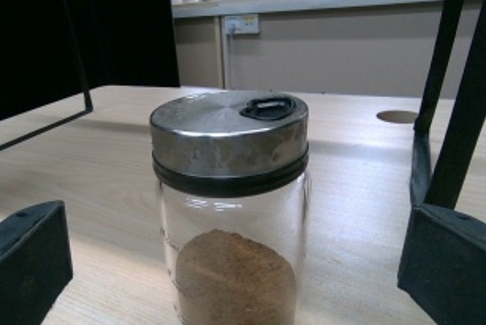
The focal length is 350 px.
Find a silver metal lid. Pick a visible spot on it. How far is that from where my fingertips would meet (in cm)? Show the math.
Where the fingertips would meet: at (227, 209), depth ≈ 11.2 cm
Silver metal lid: at (227, 135), depth ≈ 10.0 cm
Forward = object depth − fingertip depth = 10.0 − 11.2 = -1.2 cm
Right of the fingertips ≈ -0.1 cm
Down from the fingertips ≈ -2.2 cm
Straight-line distance = √(forward² + right² + down²) = √((-1.2)² + (-0.1)² + (-2.2)²) = 2.5 cm
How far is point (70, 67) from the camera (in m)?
1.17
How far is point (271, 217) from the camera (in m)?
0.11
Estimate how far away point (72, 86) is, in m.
1.19
